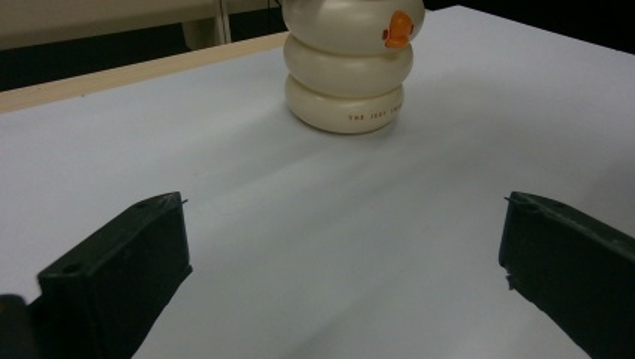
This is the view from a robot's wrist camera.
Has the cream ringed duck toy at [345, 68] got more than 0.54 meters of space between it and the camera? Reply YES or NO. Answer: NO
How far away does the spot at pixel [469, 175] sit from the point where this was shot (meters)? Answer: ~0.242 meters
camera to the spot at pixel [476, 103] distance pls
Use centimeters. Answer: ~31.9 centimeters
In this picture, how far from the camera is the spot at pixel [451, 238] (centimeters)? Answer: ~20.0 centimeters
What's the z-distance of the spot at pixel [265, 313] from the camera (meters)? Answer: ~0.162 meters
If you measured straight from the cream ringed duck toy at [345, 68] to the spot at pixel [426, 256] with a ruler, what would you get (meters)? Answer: ~0.138 meters
